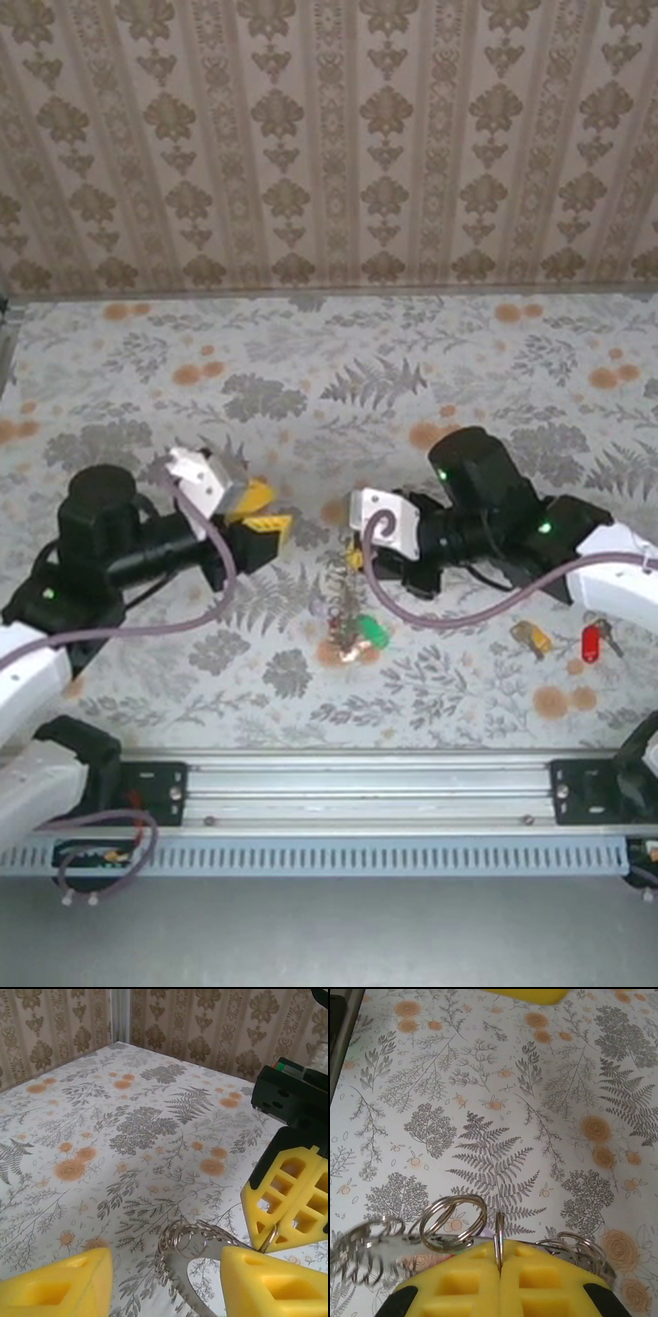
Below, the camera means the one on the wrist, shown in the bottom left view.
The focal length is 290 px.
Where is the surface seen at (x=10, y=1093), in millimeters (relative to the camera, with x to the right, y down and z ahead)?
(-315, -121, 585)

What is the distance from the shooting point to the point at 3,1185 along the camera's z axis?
15.76 inches

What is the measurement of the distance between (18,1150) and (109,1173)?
156 mm

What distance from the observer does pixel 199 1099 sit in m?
0.630

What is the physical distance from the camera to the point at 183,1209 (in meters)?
0.395

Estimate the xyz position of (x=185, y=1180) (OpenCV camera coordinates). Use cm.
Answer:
(3.2, 4.2, 43.8)

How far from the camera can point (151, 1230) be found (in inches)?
14.37

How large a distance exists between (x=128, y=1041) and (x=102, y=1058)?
0.187 metres

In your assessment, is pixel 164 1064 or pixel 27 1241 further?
pixel 164 1064

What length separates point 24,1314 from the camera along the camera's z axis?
5.8cm

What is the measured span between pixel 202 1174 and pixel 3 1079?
0.480 m

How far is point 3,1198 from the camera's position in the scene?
1.262 ft

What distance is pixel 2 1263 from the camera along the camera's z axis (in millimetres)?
316

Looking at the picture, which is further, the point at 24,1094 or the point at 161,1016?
the point at 161,1016

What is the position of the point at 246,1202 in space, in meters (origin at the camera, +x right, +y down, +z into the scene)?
(0.046, 0.028, 0.162)

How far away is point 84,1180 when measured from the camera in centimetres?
42.1

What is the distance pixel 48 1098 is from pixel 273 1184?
0.530 metres

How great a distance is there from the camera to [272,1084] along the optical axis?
156 mm

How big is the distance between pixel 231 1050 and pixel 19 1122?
541mm

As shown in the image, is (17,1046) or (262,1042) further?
(262,1042)

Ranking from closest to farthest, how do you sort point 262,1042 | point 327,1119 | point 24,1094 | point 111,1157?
point 327,1119, point 111,1157, point 24,1094, point 262,1042

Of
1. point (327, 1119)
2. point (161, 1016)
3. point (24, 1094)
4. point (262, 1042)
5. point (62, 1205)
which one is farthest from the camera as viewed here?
point (161, 1016)

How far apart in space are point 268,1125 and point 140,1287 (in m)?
0.405
